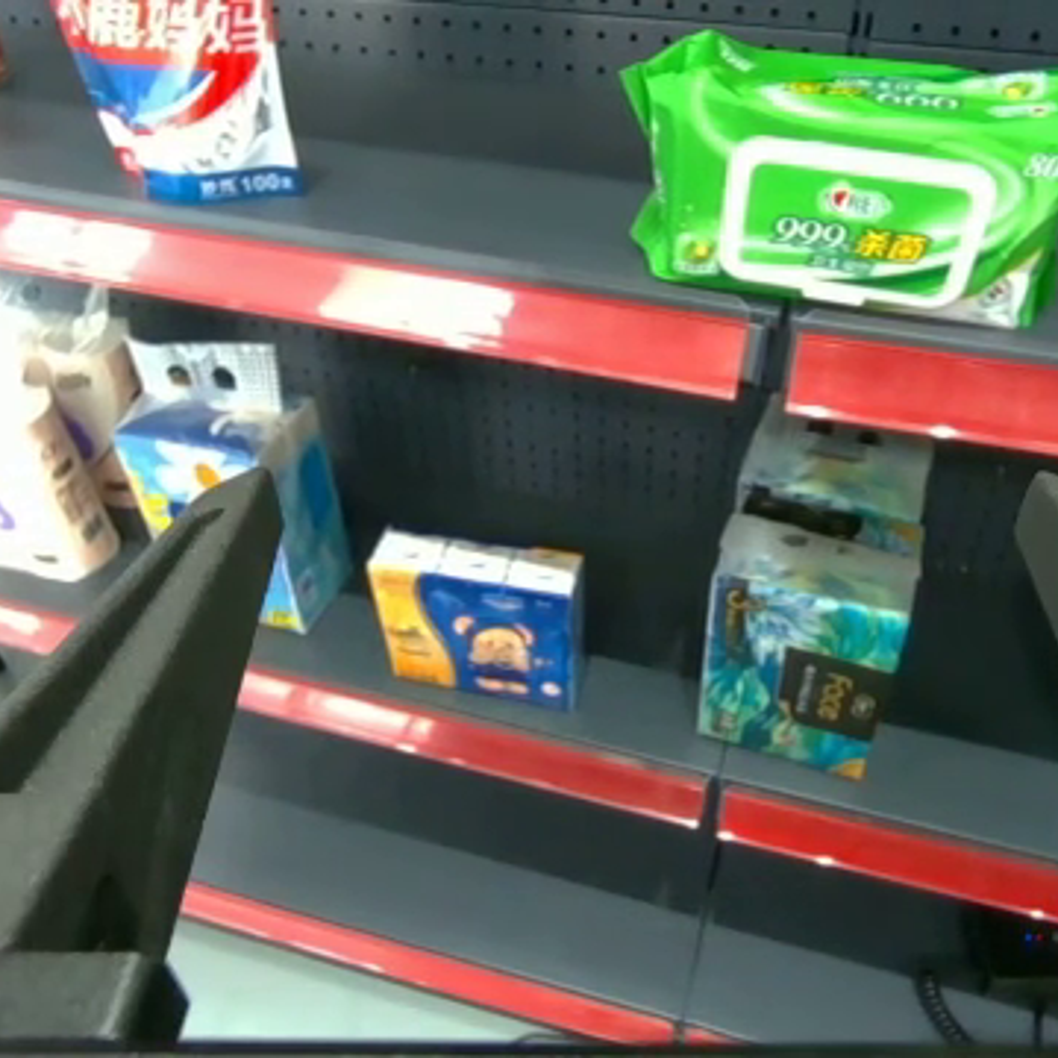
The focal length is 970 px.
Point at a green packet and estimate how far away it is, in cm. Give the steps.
Pixel: (874, 180)
Edges: (865, 303), (889, 63)
Apparent size = sqrt((889 - 865)^2 + (303 - 63)^2) = 241 px
Physical size: about 10.8 cm
Depth = focal length * physical size / apparent size = 970 * 10.8 / 241 = 43.5 cm
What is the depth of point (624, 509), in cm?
92.3
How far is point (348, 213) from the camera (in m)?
0.543
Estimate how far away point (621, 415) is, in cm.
87.1
